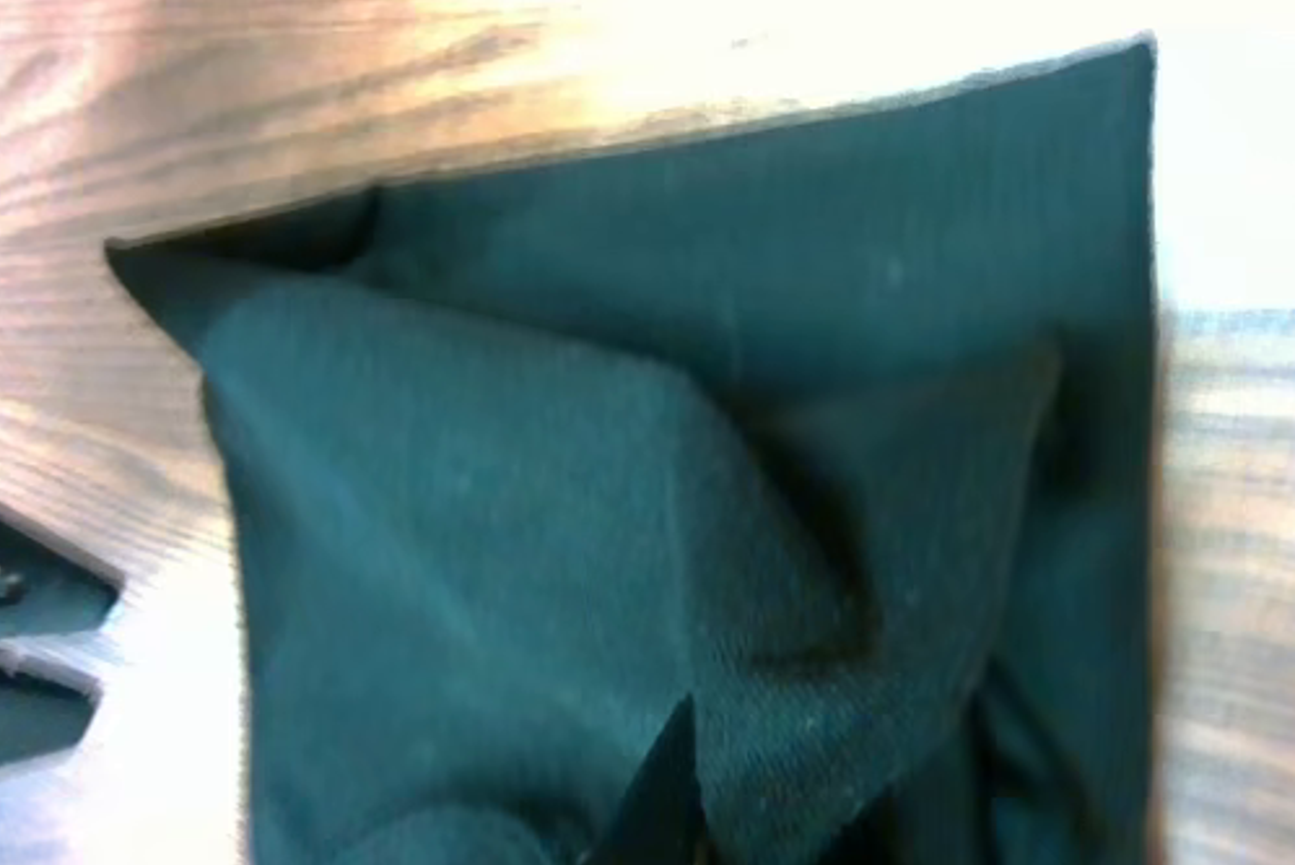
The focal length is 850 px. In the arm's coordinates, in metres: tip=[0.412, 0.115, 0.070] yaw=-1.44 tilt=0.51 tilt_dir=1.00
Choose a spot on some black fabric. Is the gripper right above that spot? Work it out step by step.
Black fabric: pixel (572, 320)
Going straight down, the gripper lands at: (897, 569)
Error right in the image: about -0.075 m
Error up in the image: about 0.049 m
Image right, in the arm's axes = (cos(yaw), sin(yaw)) = (cos(-1.44), sin(-1.44)) = (0.130, -0.991)
Image up, in the arm's axes = (-sin(yaw), cos(yaw)) = (0.991, 0.130)
Move = error right * image right + error up * image up = -0.075 * (0.130, -0.991) + 0.049 * (0.991, 0.130) = (0.039, 0.081) m
Goal = tip + move = (0.412, 0.115) + (0.039, 0.081) = (0.451, 0.196) m
Length of the move = sqrt(0.039^2 + 0.081^2) = 0.090 m
Lined up (within 0.02 m)? 0.090 >= 0.02, so no
